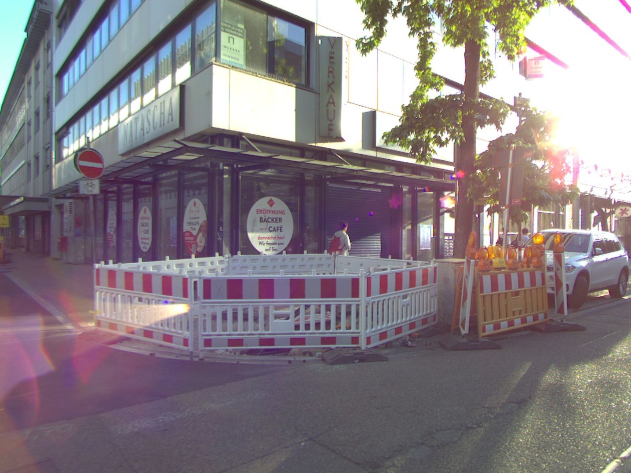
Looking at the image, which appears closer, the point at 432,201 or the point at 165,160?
the point at 165,160

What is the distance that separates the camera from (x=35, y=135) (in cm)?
2949

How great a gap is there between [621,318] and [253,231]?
7779 millimetres

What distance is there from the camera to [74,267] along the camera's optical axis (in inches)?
730

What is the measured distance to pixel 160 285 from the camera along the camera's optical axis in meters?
5.83

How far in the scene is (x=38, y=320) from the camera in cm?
789

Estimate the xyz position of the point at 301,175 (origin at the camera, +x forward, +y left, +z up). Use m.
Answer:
(11.38, 0.37, 1.54)

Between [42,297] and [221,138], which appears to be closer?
[221,138]

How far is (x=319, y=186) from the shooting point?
39.1ft

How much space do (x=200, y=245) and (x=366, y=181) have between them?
521 centimetres

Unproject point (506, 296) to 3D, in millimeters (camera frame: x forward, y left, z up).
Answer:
(6758, -2946, -888)

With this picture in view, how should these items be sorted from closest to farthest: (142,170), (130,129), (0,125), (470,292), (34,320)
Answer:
(470,292), (34,320), (142,170), (130,129), (0,125)

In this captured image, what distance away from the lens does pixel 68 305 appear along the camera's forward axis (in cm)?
947

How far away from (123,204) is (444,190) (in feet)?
38.0

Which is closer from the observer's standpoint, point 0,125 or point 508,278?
point 508,278

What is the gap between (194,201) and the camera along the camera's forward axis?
11017mm

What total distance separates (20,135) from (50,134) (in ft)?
50.7

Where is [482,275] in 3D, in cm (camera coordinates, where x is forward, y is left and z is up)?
(638, -243, -55)

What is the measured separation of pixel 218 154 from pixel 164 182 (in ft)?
17.6

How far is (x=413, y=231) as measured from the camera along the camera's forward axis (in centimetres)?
1447

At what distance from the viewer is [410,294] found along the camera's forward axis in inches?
276

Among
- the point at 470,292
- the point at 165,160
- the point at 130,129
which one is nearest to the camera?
the point at 470,292

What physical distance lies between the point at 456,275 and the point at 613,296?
23.4ft
